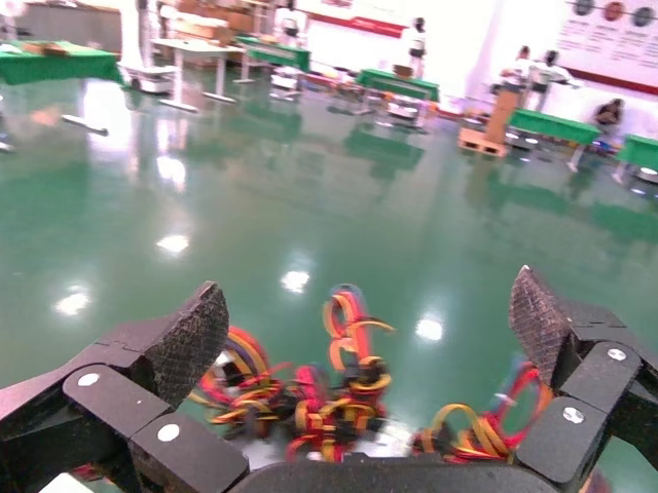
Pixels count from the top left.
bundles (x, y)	(328, 402)
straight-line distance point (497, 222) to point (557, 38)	3.85 meters
